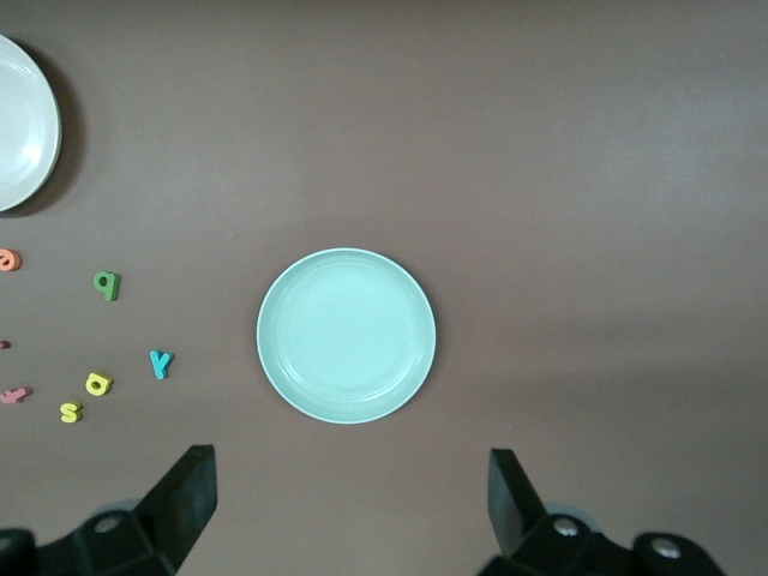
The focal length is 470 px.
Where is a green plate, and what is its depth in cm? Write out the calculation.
Location: (345, 327)
Edge pixels: (256, 336), (435, 336)
Span in the image = 435 - 256 = 179 px
Physical span ≈ 19.9 cm
Distance = focal length · physical span / span in the image = 470 · 19.9 / 179 = 52.3 cm
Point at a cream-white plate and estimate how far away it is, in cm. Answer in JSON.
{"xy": [30, 123], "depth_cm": 51.7}
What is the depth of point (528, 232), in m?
0.52
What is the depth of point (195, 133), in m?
0.52
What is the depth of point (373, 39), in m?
0.50
